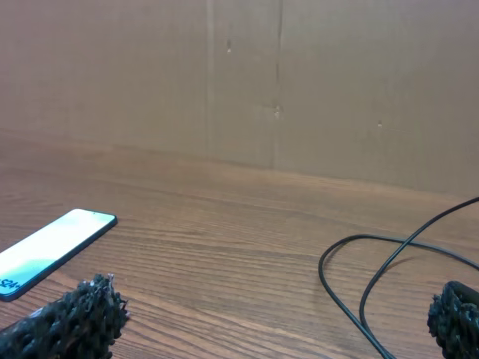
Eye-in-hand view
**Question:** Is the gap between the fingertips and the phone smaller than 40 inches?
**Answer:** yes

